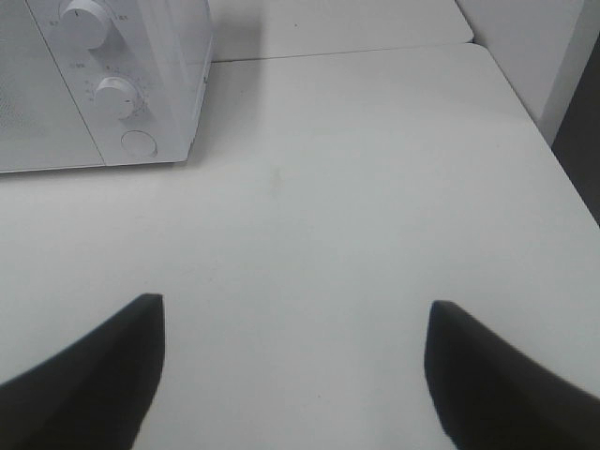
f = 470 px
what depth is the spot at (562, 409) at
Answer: 7.4 cm
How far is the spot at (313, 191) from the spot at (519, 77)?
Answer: 32.5 cm
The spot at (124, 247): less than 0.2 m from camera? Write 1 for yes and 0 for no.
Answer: 0
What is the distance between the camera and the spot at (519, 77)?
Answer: 61.2 cm
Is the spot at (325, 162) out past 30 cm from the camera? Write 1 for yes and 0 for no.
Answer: 1
